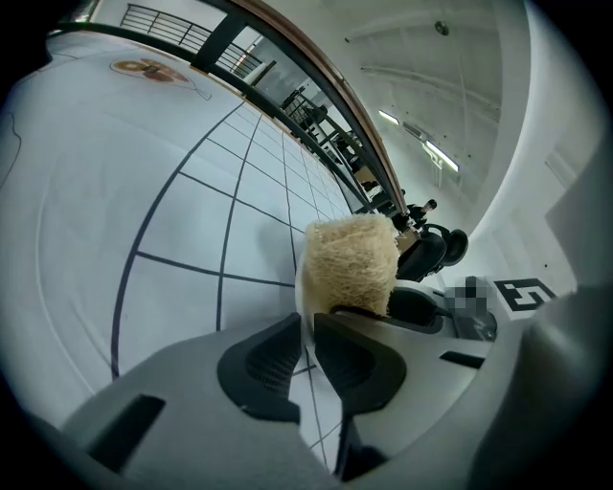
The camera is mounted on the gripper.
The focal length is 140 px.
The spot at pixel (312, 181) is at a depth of 294 mm.
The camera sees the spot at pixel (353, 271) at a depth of 87 mm.
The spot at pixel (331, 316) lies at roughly 98 mm from the camera.
